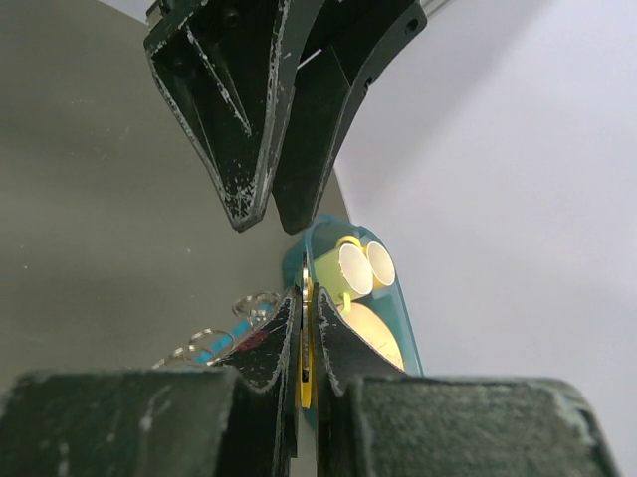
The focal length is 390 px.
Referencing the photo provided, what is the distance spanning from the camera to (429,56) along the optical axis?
0.814 m

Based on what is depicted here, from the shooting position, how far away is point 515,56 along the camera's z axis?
2.312ft

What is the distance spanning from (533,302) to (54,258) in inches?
27.27

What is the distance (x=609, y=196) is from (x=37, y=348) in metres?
0.771

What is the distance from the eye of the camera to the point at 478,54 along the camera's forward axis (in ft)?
2.455

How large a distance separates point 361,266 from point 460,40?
1.707 feet

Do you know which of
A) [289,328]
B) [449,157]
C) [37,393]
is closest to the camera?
[37,393]

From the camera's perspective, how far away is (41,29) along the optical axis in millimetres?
491

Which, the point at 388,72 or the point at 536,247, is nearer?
the point at 536,247

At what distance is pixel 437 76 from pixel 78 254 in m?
0.727

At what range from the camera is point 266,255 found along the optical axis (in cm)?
62.7

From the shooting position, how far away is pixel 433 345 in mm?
761

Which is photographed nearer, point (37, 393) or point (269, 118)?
point (37, 393)

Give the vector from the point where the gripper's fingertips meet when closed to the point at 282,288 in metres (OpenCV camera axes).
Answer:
(-0.054, 0.055, 0.475)

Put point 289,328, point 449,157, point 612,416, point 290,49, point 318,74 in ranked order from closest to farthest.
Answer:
1. point 289,328
2. point 290,49
3. point 318,74
4. point 612,416
5. point 449,157

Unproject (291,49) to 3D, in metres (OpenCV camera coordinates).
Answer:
(-0.010, -0.070, 0.141)

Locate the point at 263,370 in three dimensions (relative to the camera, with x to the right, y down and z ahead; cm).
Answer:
(-1.1, 2.5, 7.7)

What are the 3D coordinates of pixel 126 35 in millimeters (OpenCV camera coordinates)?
(-296, -320, 596)

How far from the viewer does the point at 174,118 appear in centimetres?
60.1

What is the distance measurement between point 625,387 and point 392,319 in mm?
357

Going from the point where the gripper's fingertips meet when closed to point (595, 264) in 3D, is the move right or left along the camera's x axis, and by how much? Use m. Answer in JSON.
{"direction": "right", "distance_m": 0.439}

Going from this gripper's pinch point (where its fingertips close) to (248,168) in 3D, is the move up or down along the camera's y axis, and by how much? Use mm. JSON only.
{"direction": "up", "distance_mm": 49}

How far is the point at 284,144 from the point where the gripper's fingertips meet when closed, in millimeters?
87

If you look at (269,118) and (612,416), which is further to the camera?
(612,416)

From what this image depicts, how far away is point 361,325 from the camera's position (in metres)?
0.662

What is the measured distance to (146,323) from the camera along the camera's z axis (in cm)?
43.9

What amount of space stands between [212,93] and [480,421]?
0.162 meters
